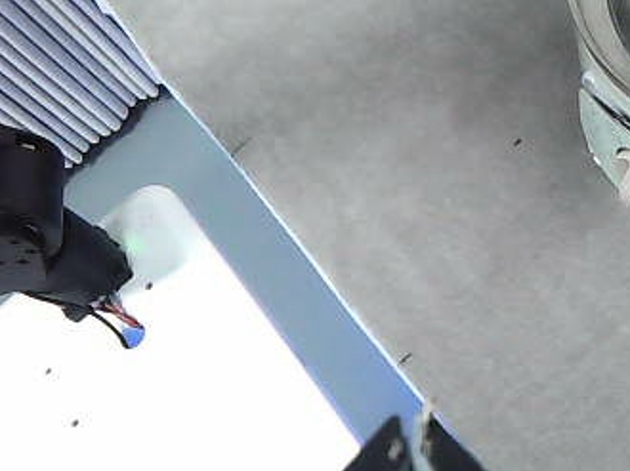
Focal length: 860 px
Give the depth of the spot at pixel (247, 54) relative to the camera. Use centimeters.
68.0 cm

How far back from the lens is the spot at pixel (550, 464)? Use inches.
17.7 in

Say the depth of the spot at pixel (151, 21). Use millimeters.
742 mm

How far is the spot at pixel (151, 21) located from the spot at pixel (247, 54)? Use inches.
4.3 in

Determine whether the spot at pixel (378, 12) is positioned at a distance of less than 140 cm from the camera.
yes

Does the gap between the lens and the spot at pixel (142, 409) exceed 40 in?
no

